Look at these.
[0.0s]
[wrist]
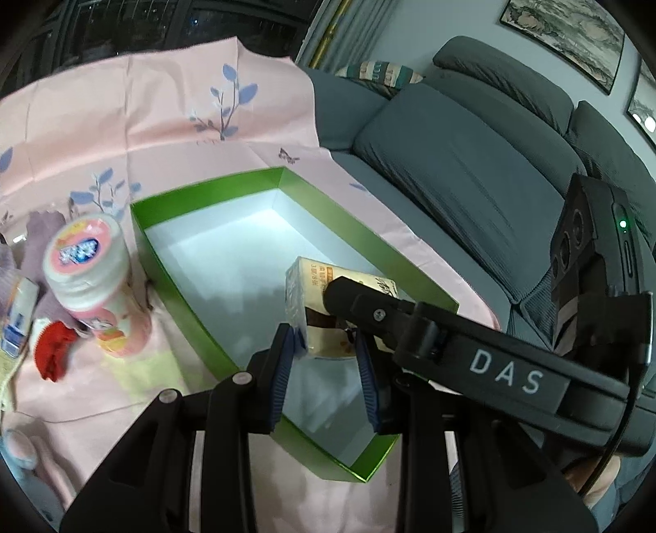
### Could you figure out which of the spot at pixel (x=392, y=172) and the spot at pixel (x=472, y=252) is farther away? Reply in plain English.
I think the spot at pixel (x=392, y=172).

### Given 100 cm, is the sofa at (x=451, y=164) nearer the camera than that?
Yes

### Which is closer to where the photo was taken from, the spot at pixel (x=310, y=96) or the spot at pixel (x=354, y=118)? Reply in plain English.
The spot at pixel (x=310, y=96).

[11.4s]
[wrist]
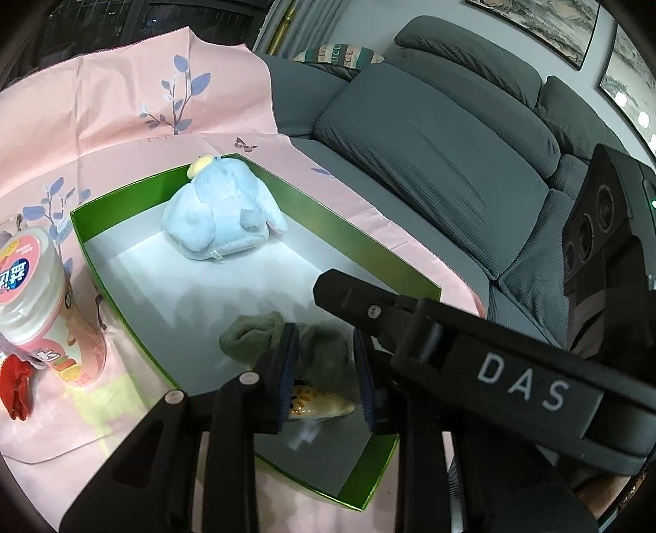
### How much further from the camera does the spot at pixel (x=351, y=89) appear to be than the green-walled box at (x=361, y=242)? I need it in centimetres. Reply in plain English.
Something like 40 cm.

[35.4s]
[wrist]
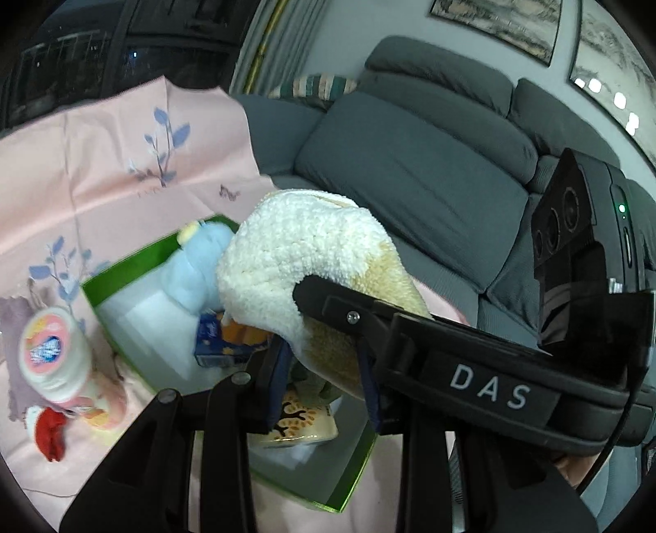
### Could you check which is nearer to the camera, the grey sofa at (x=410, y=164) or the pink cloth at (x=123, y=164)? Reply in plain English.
The pink cloth, it seems.

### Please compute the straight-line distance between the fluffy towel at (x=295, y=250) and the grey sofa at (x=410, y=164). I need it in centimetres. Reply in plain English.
Just about 61 cm.

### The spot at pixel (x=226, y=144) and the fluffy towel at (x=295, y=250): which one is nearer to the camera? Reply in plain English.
The fluffy towel at (x=295, y=250), I think.

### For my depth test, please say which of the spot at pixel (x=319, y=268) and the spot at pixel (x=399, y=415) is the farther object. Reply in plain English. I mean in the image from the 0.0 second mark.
The more distant is the spot at pixel (x=319, y=268).

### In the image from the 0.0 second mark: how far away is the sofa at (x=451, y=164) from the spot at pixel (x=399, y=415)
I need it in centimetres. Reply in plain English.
approx 66 cm

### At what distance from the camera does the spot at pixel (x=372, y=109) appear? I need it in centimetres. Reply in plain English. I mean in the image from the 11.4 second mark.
Somewhere near 59 cm.

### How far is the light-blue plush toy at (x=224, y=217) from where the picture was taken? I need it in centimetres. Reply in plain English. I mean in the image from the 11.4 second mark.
Depth: 18 cm.

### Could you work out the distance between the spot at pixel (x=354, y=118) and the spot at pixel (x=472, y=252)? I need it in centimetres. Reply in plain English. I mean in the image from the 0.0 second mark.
Roughly 53 cm.

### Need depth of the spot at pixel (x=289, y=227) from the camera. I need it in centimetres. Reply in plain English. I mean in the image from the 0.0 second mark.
The spot at pixel (x=289, y=227) sits about 32 cm away.

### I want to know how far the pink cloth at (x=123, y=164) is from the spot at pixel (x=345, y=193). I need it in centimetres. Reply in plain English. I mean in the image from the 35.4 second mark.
Looks like 54 cm.

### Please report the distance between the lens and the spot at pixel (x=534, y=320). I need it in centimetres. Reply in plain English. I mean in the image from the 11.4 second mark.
Around 52 cm.

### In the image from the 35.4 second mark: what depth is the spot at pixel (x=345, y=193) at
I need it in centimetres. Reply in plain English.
Somewhere near 65 cm.

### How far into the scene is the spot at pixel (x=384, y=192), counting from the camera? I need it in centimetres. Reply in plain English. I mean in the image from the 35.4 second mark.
I'd estimate 60 cm.

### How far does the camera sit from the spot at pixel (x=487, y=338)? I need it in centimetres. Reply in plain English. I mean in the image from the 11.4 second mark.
Looks like 5 cm.

